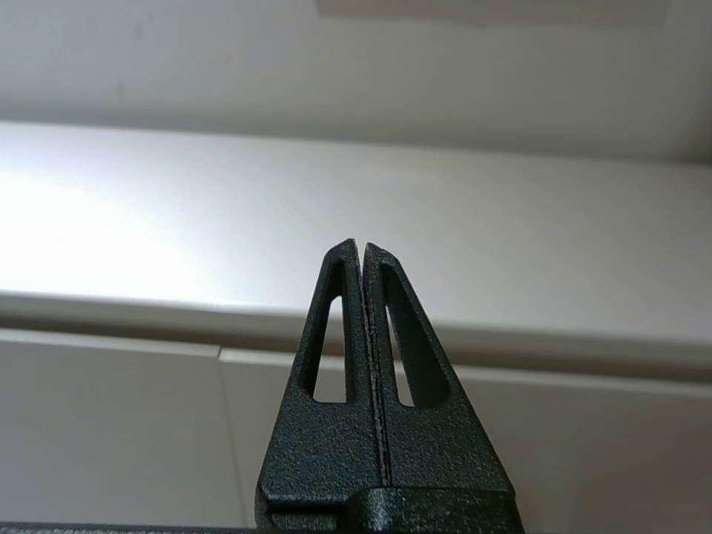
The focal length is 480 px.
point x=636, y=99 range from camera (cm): 53.9
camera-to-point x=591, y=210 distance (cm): 48.2
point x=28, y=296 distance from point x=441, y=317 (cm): 31.0
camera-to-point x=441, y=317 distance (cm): 36.3
